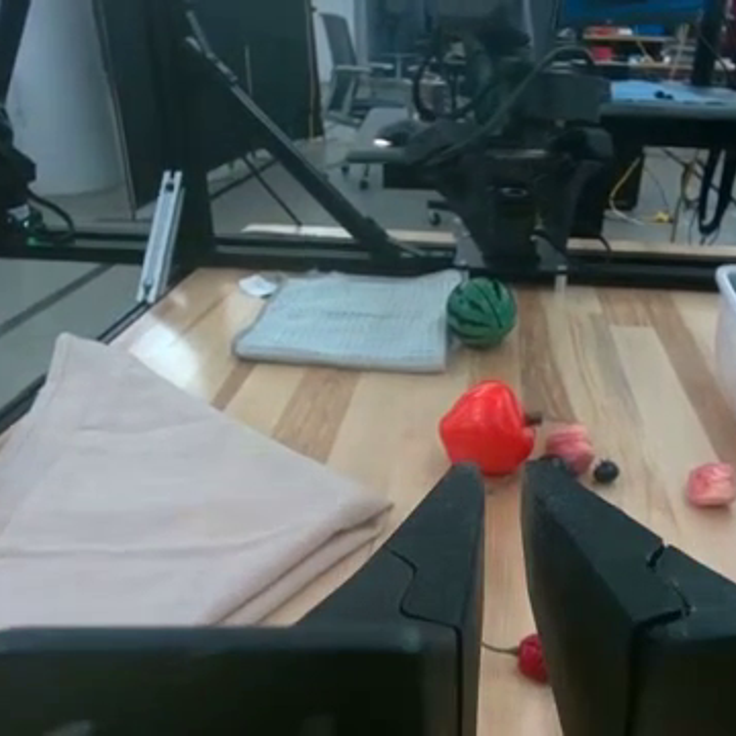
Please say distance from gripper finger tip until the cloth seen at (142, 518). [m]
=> 0.321
